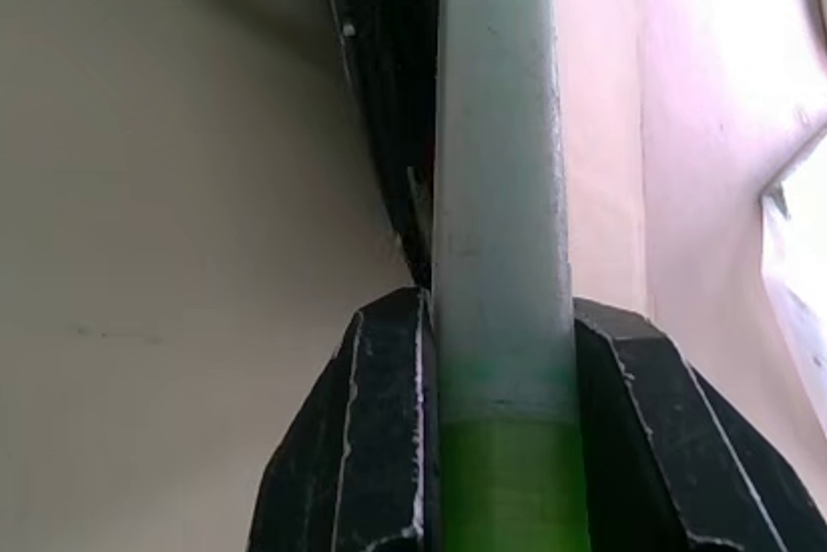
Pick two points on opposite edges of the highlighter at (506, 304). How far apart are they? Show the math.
Real size ≈ 1.6 cm
Edge pixels: (433, 311), (571, 299)
Size in pixels = √((571 - 433)² + (311 - 299)²) = 139 px
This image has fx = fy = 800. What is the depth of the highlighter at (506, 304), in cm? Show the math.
Distance = focal length · real size / size in pixels = 800 · 1.6 / 139 = 9.2 cm
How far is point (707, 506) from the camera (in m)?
0.062
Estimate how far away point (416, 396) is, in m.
0.073
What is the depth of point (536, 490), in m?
0.081
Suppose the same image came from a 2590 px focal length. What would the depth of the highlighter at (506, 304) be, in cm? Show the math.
Distance = focal length · real size / size in pixels = 2590 · 1.6 / 139 = 29.8 cm
